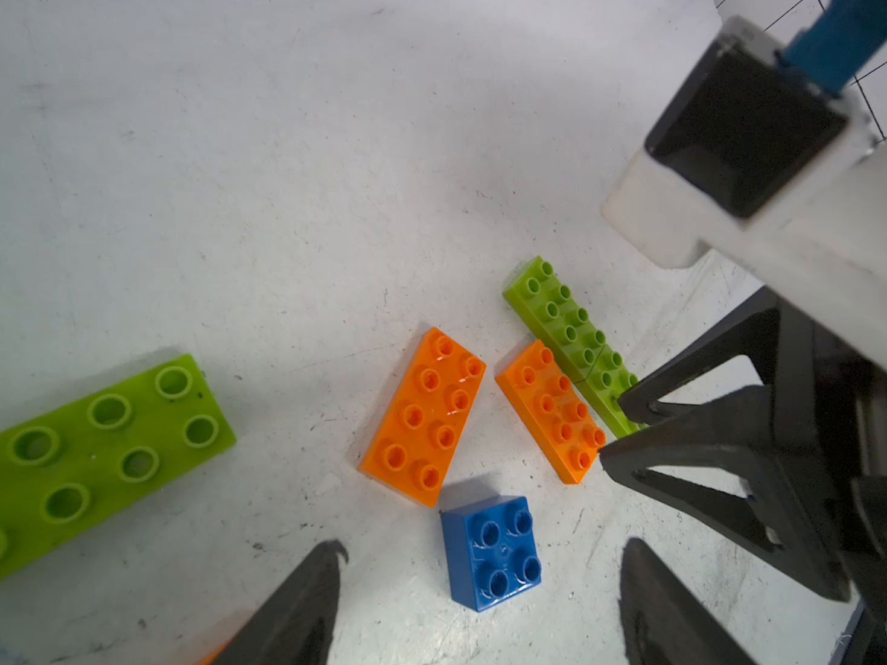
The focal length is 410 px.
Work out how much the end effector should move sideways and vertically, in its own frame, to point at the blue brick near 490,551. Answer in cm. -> Right by 1.2 centimeters; down by 5.4 centimeters.
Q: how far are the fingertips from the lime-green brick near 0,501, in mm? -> Roughly 113 millimeters.
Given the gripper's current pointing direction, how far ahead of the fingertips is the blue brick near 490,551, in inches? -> Roughly 1.6 inches.
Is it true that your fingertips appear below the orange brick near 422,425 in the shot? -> Yes.
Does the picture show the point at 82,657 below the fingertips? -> Yes.
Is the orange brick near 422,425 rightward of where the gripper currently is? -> No.
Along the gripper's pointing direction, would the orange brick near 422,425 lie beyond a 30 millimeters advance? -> Yes.
